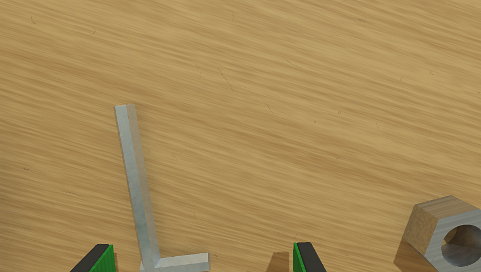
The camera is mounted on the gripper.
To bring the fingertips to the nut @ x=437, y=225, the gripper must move 0.104 m to the right, 0.012 m up and 0.005 m forward.
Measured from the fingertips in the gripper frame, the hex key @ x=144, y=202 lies 0.028 m to the left, 0.021 m up and 0.011 m forward.
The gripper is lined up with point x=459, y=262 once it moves 0.119 m to the right and 0.008 m down.
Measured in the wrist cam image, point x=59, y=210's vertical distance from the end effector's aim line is 0.014 m up.
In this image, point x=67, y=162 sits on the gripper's left.
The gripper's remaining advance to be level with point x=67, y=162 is 0.017 m.
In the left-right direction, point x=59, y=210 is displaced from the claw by 0.072 m to the left.
